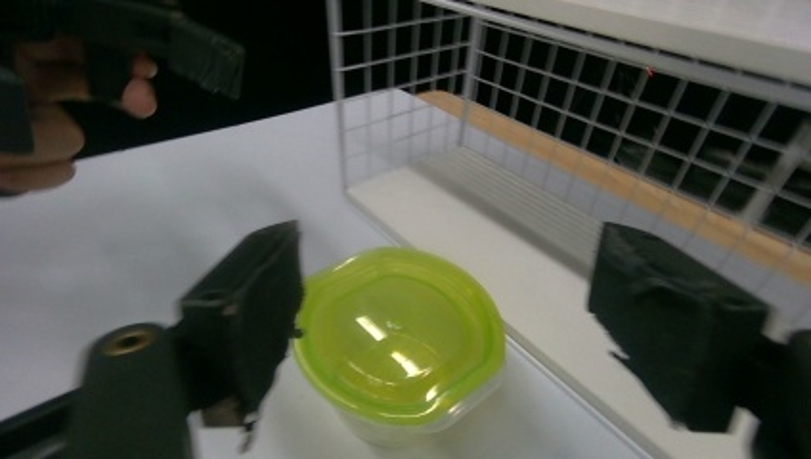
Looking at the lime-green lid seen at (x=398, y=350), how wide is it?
It's about 9.7 centimetres across.

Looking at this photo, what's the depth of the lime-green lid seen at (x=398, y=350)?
I'd estimate 20.3 centimetres.

